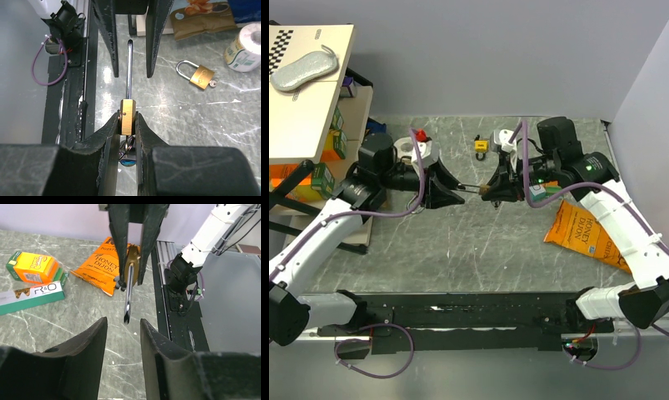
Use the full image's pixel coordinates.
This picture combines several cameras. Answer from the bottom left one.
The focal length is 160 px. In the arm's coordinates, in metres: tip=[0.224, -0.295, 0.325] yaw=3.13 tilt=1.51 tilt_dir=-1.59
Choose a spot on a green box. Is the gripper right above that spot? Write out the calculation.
Green box: pixel (30, 297)
Where the gripper would land: (114, 381)
Gap right in the picture: about -0.256 m
Gap up in the picture: about 0.203 m
Picture right, in the arm's axes = (cos(yaw), sin(yaw)) = (cos(3.13), sin(3.13)) = (-1.000, 0.012)
Picture up, in the arm's axes = (-sin(yaw), cos(yaw)) = (-0.012, -1.000)
Move = gap right * picture right + gap up * picture up = -0.256 * (-1.000, 0.012) + 0.203 * (-0.012, -1.000) = (0.254, -0.206) m
Goal = tip + move = (0.224, -0.295) + (0.254, -0.206) = (0.478, -0.501) m
Distance to move = sqrt(0.254^2 + (-0.206)^2) = 0.327 m
Lined up (within 0.02 m)? 0.327 >= 0.02, so no
